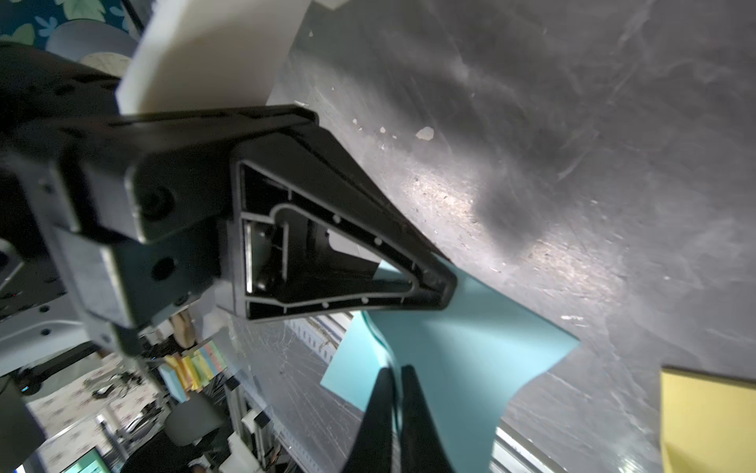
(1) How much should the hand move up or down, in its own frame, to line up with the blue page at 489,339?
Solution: 5 millimeters up
